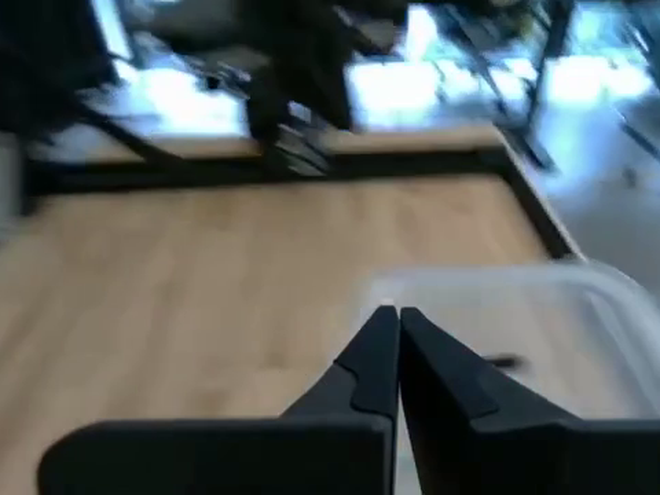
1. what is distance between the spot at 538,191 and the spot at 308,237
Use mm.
332 millimetres
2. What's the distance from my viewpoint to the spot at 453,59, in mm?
2815 millimetres
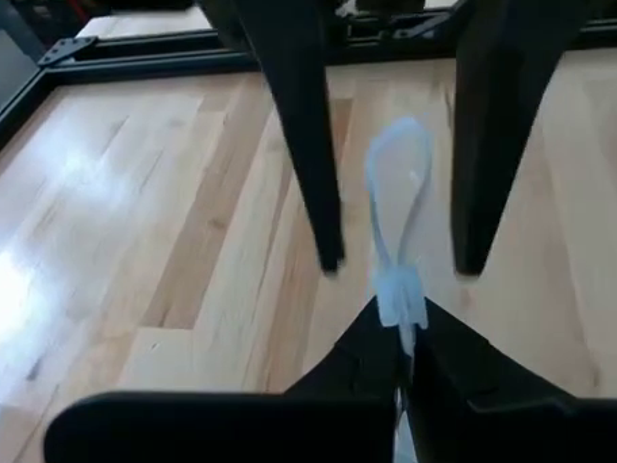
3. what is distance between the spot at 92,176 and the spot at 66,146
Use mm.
78 millimetres
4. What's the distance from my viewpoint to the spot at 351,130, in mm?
431 millimetres
